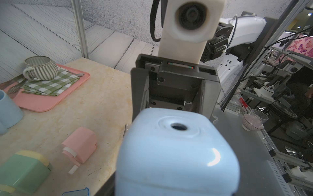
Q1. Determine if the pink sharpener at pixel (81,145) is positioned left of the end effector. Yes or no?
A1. Yes

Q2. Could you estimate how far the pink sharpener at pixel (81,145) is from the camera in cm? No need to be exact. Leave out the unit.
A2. 29

